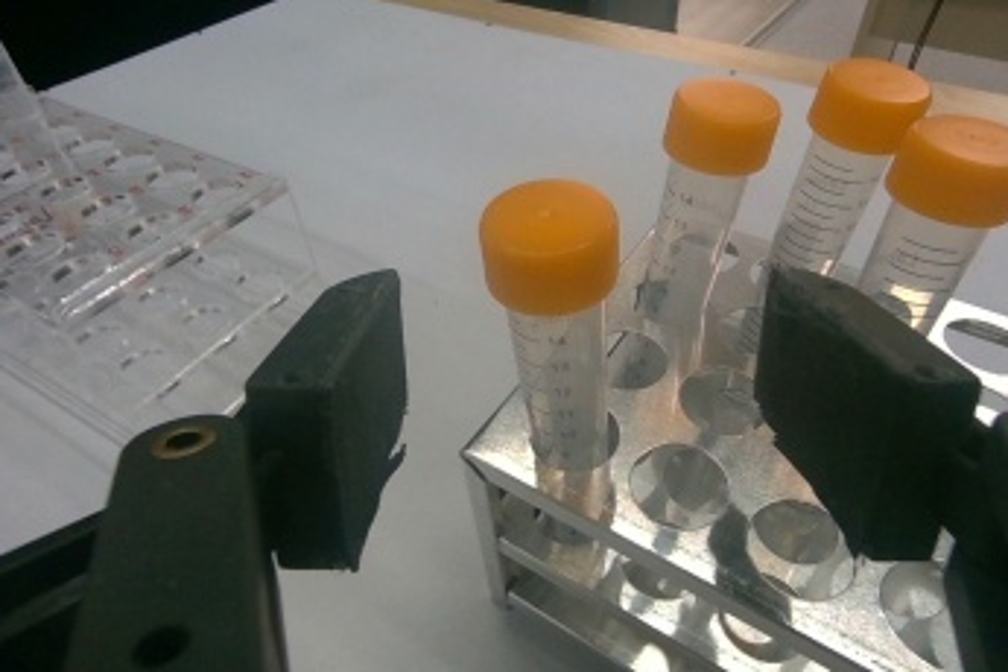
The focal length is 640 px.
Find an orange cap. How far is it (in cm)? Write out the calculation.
Position in the image: (726, 112)
Opposite edges: (669, 113), (771, 139)
Apparent size = √((771 - 669)² + (139 - 113)²) = 105 px
Real size ≈ 2.0 cm
Distance from the camera = focal length · real size / apparent size = 640 · 2.0 / 105 = 12.2 cm
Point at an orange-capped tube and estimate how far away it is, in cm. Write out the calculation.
Position in the image: (965, 168)
Opposite edges: (886, 178), (982, 239)
Apparent size = √((982 - 886)² + (239 - 178)²) = 114 px
Real size ≈ 1.9 cm
Distance from the camera = focal length · real size / apparent size = 640 · 1.9 / 114 = 10.7 cm
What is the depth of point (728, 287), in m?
0.160
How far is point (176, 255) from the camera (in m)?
0.182
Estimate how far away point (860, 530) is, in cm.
7.9
